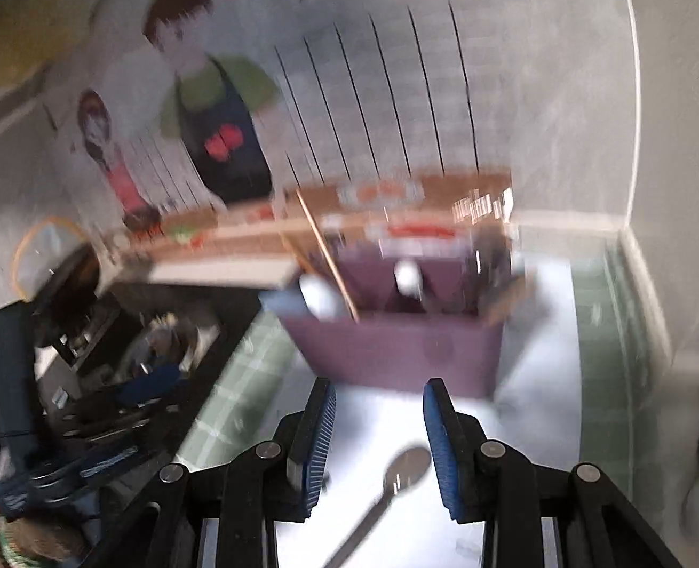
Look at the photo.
- closer to camera: the spot at (581,282) or the spot at (133,168)?
- the spot at (581,282)
- What's the front-to-back distance from the spot at (463,71) to the spot at (314,80), relative to the camera? No need to be exact.
- 7 cm
- Find the depth of the spot at (423,163). No need to be exact.
- 36 cm
- Can you tell how far the spot at (291,423) is from the camera? No need to be exact.
- 9 cm
- What is the distance between the camera and the spot at (464,133)? No need to be exact.
- 31 cm
